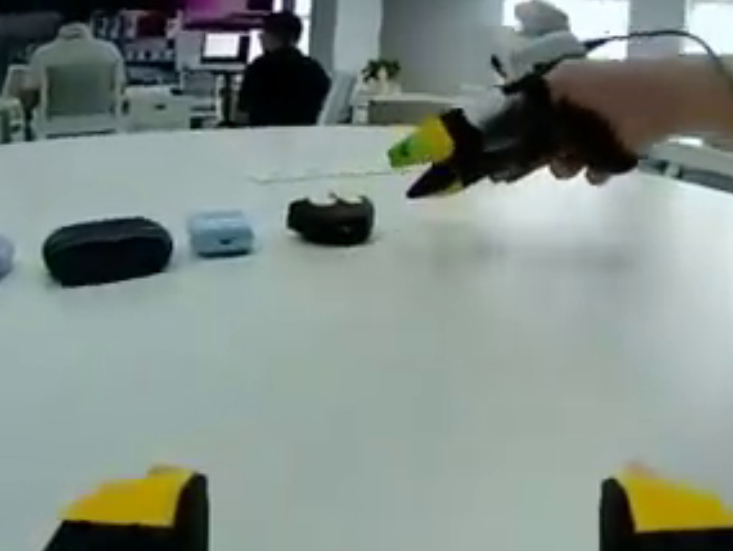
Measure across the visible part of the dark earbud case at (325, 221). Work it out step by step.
Physical size ~ 6.9 cm
Edges: (286, 221), (374, 221)
Apparent size = 374 - 286 = 88 px
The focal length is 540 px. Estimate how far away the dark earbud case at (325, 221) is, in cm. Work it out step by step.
Distance from the camera = focal length * physical size / apparent size = 540 * 6.9 / 88 = 42.3 cm
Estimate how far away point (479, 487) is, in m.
0.170
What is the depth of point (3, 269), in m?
0.289
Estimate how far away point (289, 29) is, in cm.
251.7
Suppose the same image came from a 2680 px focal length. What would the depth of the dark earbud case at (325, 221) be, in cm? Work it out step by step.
Distance from the camera = focal length * physical size / apparent size = 2680 * 6.9 / 88 = 210.1 cm
